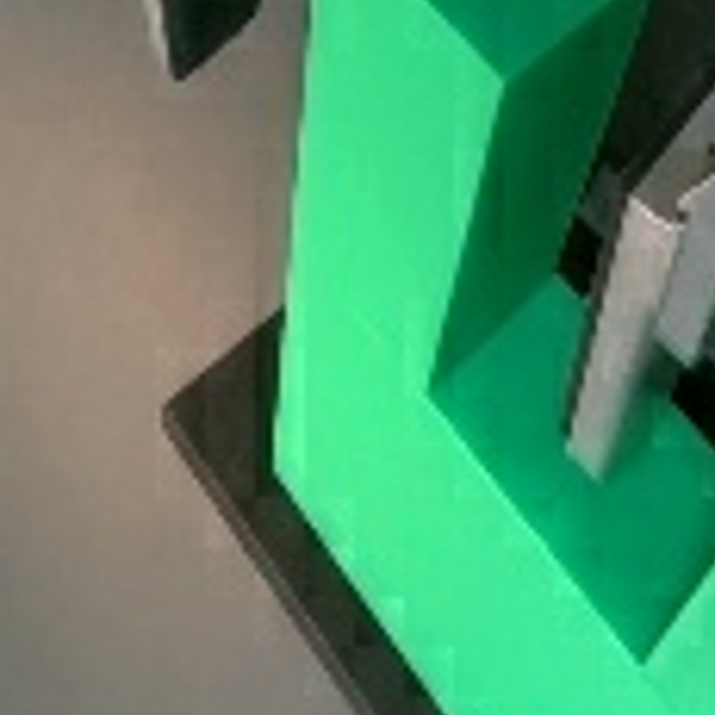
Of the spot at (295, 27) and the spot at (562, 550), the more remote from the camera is the spot at (295, 27).
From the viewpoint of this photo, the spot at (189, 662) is twenty-four centimetres away.
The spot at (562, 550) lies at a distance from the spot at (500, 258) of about three centimetres.
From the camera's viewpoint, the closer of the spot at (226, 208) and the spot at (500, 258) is the spot at (500, 258).
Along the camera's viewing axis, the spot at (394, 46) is twelve centimetres out.
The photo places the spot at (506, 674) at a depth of fifteen centimetres.
